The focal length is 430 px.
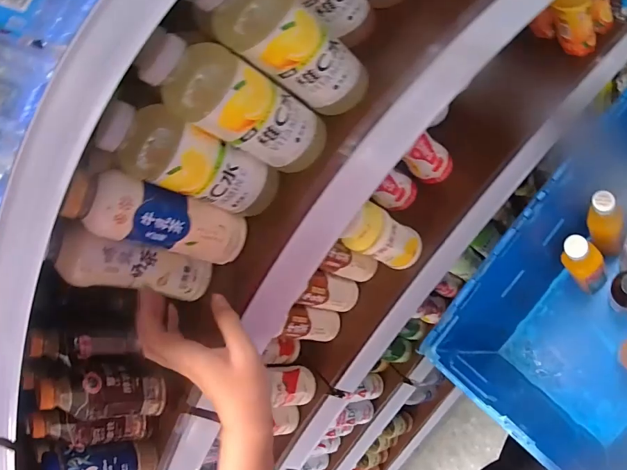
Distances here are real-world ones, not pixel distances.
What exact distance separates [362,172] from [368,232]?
16.9 cm

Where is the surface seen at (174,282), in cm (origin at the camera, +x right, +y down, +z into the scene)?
(-15.3, 4.2, 44.8)

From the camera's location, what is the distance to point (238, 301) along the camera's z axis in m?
0.46

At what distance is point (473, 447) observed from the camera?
120.9 centimetres

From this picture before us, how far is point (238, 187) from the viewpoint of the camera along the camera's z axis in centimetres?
40.9

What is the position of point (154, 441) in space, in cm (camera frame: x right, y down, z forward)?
(-24.1, 25.7, 51.9)

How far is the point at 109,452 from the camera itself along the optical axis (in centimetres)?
46.2

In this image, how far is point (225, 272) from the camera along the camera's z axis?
48.5 cm

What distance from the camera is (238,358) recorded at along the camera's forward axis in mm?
367

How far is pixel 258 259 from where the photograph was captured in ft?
1.46

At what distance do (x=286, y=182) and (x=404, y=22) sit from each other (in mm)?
218

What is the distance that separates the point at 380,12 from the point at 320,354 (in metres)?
0.56

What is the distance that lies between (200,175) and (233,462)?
0.843 feet

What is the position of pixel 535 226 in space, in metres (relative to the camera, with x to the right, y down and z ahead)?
(0.348, -0.024, 0.618)

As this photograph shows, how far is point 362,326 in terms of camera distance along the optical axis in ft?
2.30

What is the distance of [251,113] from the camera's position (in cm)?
35.1

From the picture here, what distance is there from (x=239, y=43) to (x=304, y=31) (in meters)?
0.05
